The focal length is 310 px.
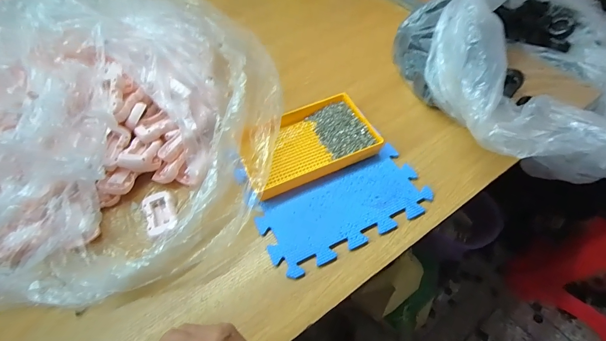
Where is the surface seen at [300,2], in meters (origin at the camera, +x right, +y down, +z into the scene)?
(-0.009, -0.510, 0.937)

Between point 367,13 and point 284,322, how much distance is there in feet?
2.82

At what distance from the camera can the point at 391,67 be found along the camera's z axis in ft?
2.48

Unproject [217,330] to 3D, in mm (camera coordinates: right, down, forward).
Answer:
(-88, 164, 316)

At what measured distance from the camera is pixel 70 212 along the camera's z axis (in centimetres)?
48.5

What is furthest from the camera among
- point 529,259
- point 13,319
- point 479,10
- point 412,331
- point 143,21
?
point 529,259

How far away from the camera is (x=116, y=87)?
23.18 inches

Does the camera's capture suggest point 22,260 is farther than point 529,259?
No

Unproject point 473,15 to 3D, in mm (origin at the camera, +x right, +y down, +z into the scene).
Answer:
(283, -258, 513)

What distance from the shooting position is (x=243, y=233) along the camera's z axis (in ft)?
1.64

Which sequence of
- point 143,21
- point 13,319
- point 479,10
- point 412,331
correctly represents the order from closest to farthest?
1. point 13,319
2. point 479,10
3. point 143,21
4. point 412,331

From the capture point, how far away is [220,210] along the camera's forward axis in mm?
500

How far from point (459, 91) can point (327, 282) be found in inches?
15.36

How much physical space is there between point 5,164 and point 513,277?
152.1 cm

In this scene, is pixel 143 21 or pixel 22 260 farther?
pixel 143 21

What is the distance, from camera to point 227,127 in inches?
20.08

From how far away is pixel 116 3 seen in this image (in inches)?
23.51

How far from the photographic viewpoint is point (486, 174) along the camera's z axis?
0.55 metres

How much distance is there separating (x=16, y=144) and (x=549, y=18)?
115.7 cm

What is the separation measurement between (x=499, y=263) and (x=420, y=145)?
93.7 cm

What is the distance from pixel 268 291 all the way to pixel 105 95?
18.10 inches

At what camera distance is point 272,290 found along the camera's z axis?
457mm
